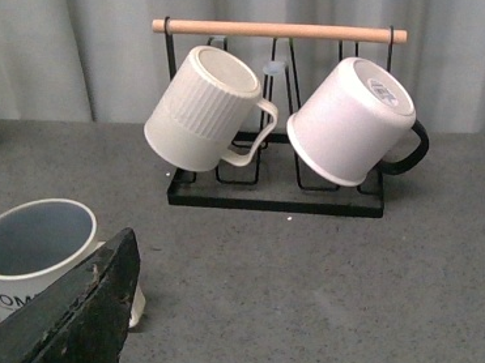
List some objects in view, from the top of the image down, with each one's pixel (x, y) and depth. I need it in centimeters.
- white mug: [194, 124], 47.3 cm
- white mug: [344, 129], 45.4 cm
- black dish rack: [277, 179], 58.7 cm

